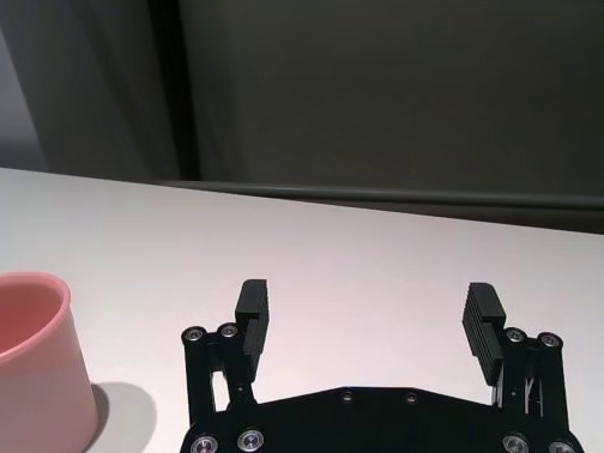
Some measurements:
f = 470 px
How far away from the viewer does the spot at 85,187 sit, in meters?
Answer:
The spot at 85,187 has a depth from the camera of 0.537 metres.
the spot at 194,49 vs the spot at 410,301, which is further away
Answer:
Of the spot at 194,49 and the spot at 410,301, the one farther from the camera is the spot at 194,49.
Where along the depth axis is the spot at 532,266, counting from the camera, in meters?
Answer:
The distance between the camera and the spot at 532,266 comes out to 0.370 metres.
